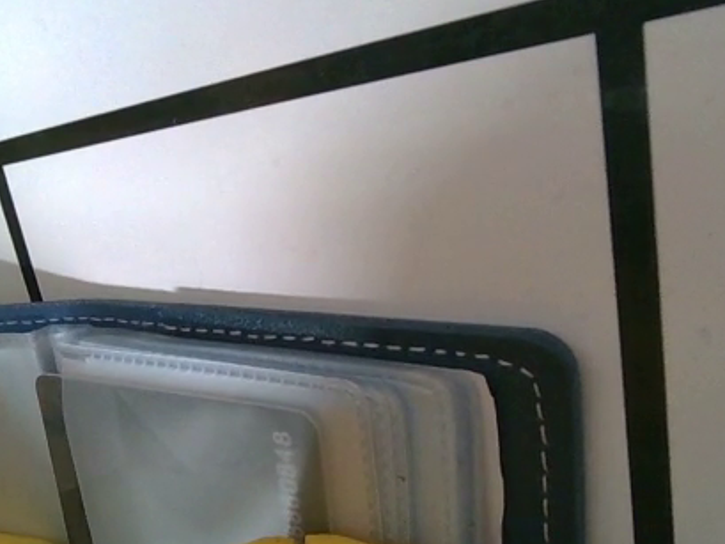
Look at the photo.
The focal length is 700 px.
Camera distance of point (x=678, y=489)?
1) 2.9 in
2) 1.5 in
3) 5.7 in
1
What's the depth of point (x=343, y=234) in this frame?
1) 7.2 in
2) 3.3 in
2
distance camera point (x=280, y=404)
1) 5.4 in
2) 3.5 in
2
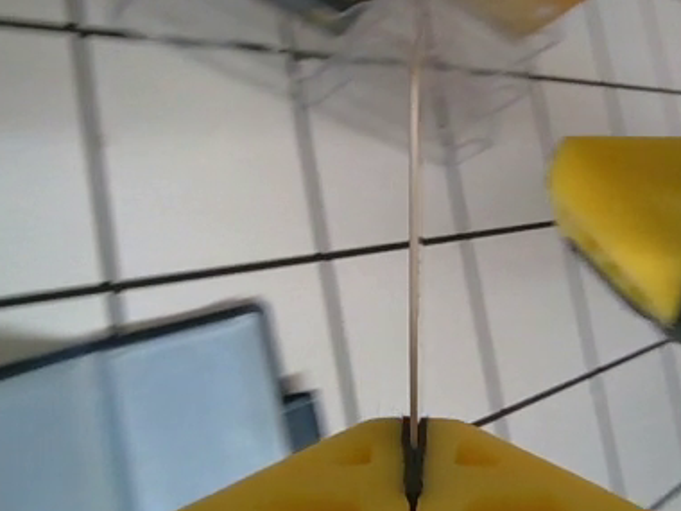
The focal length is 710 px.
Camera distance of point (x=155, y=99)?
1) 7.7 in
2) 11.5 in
2
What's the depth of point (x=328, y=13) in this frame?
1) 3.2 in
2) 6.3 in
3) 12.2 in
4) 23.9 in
3
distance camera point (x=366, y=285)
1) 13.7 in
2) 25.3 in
1
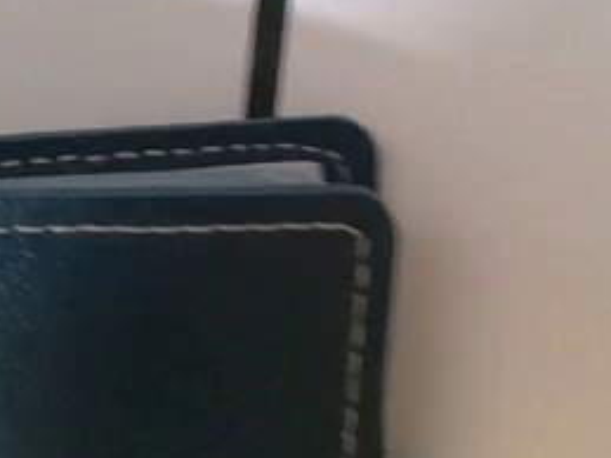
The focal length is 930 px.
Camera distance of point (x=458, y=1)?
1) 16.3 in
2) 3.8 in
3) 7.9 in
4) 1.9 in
2
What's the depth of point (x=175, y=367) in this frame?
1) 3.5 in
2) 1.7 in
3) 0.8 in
1
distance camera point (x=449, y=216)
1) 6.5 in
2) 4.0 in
2
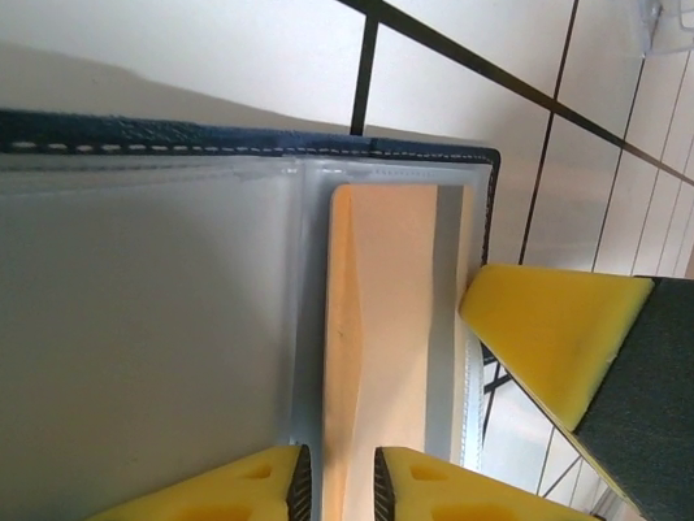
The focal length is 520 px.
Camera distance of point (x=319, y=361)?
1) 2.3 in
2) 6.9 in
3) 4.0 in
3
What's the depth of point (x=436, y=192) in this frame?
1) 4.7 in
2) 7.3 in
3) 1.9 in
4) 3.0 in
1
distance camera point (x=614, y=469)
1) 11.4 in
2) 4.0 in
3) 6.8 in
2
